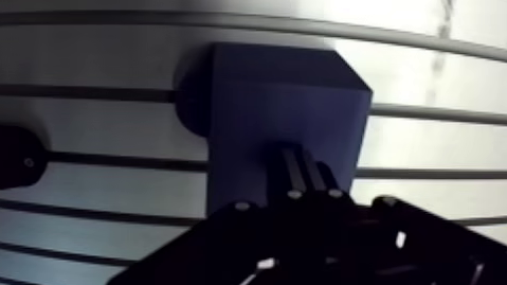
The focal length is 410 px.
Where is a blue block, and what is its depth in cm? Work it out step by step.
Position in the image: (292, 96)
Opposite edges: (210, 128), (362, 135)
Size in the image = sqrt((362 - 210)^2 + (135 - 128)^2) = 152 px
Actual size: about 7.2 cm
Distance = focal length * actual size / size in the image = 410 * 7.2 / 152 = 19.4 cm
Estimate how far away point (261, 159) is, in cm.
19.0
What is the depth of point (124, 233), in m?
0.30
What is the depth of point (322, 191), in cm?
13.9
